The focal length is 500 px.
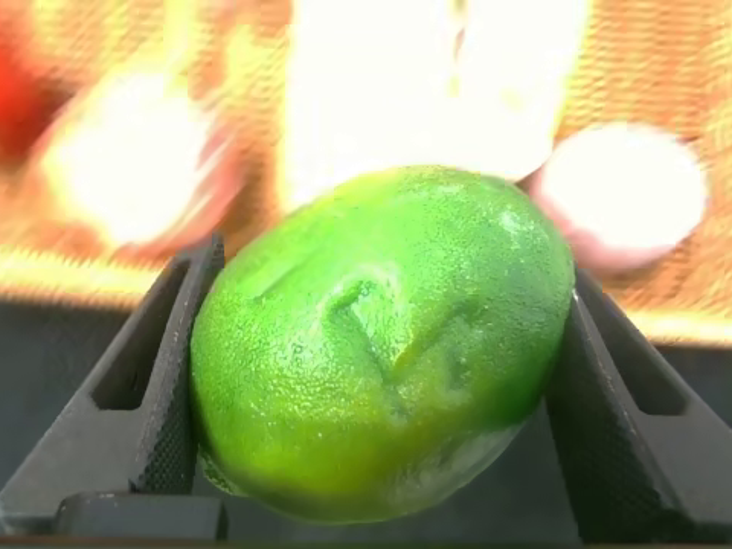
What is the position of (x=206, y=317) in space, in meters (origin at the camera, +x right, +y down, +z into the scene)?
(-0.029, 0.008, 0.088)

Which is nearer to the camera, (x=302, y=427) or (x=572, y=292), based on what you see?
(x=302, y=427)

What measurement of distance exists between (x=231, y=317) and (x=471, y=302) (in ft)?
0.133

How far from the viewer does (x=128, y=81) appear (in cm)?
16.8

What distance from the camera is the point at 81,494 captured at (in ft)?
0.204

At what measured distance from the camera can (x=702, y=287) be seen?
0.264 m

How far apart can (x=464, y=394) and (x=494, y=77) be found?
155mm

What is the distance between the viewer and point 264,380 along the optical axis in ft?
0.256

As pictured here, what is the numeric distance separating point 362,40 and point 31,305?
0.186 m

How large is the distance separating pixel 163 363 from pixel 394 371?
4.0cm

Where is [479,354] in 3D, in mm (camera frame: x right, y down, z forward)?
(19, 13, 85)

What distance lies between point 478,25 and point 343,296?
6.68 inches

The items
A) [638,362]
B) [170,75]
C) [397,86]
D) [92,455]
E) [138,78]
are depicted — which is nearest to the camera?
[92,455]

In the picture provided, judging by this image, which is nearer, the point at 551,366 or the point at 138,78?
the point at 551,366

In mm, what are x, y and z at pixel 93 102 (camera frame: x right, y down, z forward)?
(-93, -59, 163)

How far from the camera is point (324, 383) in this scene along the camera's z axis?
7.6 cm

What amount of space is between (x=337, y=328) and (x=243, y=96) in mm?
185

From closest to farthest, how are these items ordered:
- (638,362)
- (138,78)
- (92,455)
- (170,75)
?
1. (92,455)
2. (638,362)
3. (138,78)
4. (170,75)

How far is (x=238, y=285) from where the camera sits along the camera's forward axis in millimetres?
85

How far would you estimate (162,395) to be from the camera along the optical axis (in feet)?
0.256

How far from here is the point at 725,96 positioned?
26.6 centimetres

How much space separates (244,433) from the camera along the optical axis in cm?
8.1

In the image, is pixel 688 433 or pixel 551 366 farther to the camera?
pixel 551 366
